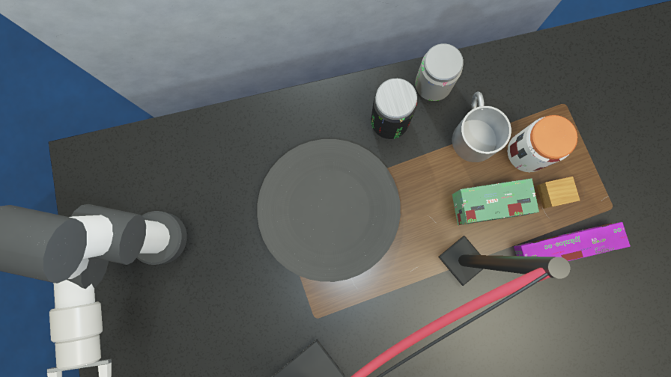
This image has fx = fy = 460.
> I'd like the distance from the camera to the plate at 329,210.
Roughly 856 mm from the viewpoint.
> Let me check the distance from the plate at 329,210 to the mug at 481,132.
roughly 322 mm
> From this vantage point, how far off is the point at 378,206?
Roughly 849 mm.
